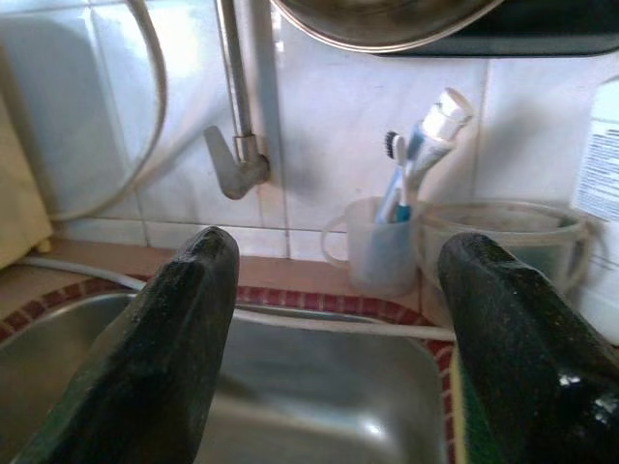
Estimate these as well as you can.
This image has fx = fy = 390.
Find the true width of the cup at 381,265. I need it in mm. 93
